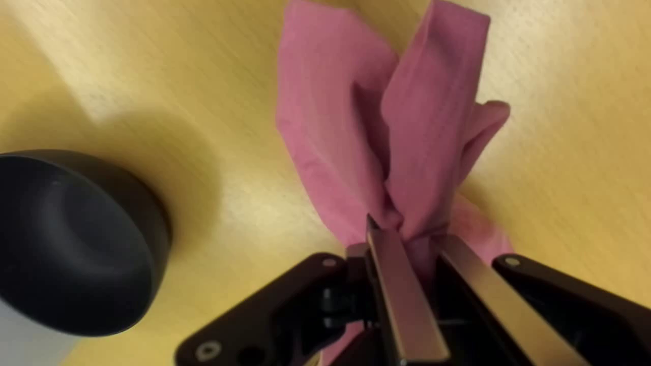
Of the spot at pixel (157,85) and the spot at pixel (231,233), the one with the larger depth is the spot at pixel (231,233).
From where the picture was taken, the spot at pixel (173,83) is about 29.8cm away.
The spot at pixel (173,83) lies at a distance from the spot at pixel (231,233) of about 14.0cm.
The distance from the spot at pixel (157,85) to the spot at pixel (70,90) is 8.1cm.
The spot at pixel (59,43) is at a depth of 29.9cm.
From where the picture was taken, the spot at pixel (70,90) is about 31.4cm away.
